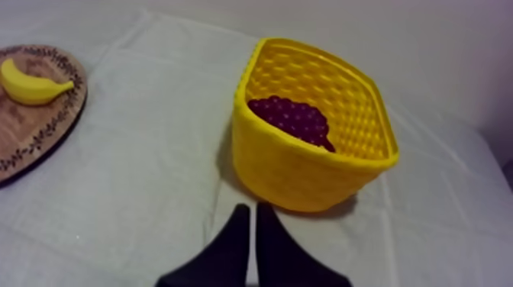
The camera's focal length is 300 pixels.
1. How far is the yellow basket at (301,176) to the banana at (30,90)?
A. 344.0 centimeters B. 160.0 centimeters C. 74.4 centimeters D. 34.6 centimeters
D. 34.6 centimeters
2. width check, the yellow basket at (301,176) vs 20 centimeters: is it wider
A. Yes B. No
B. No
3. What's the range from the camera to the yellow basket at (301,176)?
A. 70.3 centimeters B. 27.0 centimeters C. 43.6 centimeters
B. 27.0 centimeters
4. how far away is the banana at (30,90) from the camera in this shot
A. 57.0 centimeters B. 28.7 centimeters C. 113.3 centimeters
B. 28.7 centimeters
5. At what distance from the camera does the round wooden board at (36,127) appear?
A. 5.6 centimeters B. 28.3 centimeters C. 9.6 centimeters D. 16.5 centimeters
B. 28.3 centimeters
